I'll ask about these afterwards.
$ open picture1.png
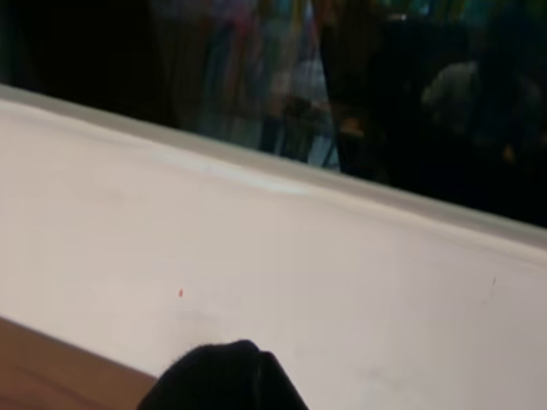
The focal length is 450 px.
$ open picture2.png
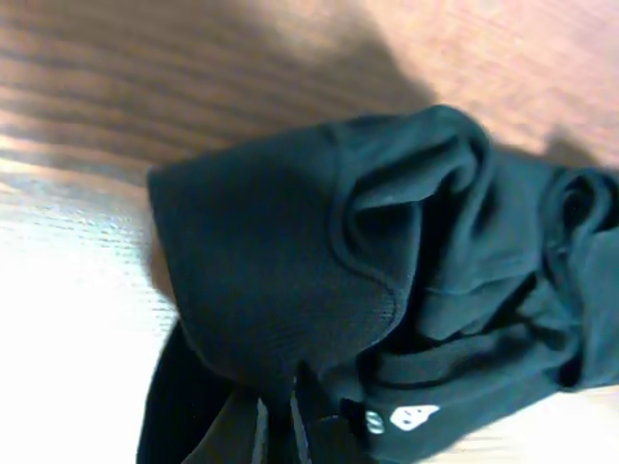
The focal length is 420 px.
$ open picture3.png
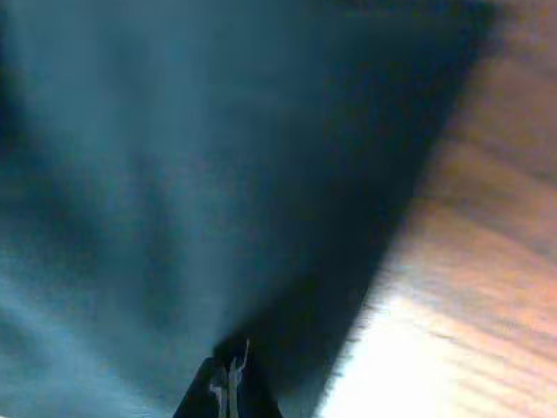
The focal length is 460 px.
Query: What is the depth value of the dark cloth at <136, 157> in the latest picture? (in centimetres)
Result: approximately 12 centimetres
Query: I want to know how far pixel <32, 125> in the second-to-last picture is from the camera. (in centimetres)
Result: approximately 16 centimetres
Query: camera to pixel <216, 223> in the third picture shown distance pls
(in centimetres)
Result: approximately 12 centimetres
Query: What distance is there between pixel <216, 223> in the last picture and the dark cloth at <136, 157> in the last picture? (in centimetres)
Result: approximately 3 centimetres
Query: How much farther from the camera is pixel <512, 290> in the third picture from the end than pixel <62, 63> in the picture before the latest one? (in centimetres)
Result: 35 centimetres
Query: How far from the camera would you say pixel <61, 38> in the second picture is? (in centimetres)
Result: approximately 16 centimetres
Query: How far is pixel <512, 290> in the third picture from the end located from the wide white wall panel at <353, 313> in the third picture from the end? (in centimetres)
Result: approximately 18 centimetres
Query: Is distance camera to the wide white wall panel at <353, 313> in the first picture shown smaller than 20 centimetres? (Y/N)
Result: N
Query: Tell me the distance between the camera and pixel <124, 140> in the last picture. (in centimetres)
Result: approximately 12 centimetres
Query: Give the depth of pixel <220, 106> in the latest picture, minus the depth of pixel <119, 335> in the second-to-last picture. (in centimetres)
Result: -8 centimetres
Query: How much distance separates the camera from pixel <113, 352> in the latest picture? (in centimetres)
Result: approximately 14 centimetres
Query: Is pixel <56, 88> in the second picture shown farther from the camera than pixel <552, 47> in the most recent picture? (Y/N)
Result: Y
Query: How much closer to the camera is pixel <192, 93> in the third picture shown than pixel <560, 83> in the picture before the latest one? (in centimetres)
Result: 18 centimetres
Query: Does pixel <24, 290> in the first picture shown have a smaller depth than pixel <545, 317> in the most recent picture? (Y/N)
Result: N
